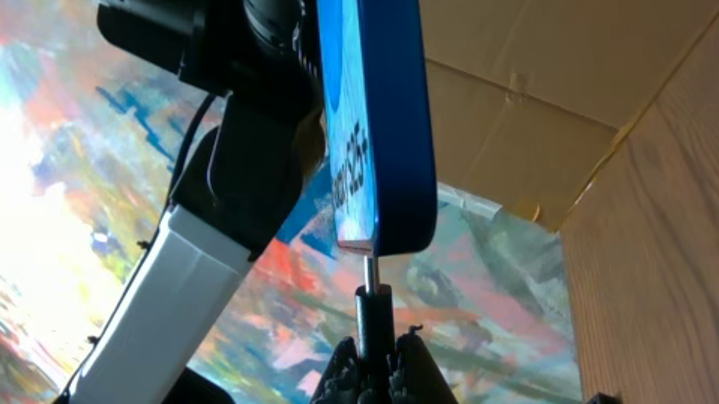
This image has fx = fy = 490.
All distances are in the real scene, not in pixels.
### What is the distance between pixel 517,119 and pixel 637,149, measured point to point?
17 centimetres

### How far off is pixel 149,290 from whoever took this picture?
27 centimetres

### Estimate how far from the lens pixel 545,343 is.
105 centimetres

